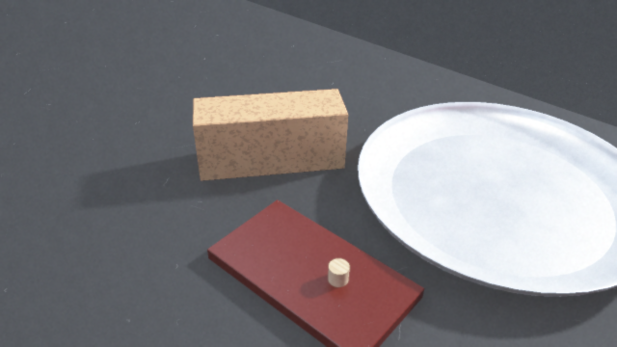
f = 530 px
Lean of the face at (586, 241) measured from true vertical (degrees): 90
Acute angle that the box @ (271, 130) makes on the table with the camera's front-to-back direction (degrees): 80
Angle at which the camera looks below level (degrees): 38
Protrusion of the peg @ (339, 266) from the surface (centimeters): 1.2
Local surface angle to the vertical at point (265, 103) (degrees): 90
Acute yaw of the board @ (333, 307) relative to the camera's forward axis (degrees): 50
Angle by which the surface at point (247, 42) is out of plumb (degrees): 90
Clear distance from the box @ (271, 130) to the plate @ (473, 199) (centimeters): 1.3
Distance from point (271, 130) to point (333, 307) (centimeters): 15.3
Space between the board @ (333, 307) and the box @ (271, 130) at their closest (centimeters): 4.2
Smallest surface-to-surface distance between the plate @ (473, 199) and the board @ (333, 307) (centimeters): 1.6
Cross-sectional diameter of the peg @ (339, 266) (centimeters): 1.3
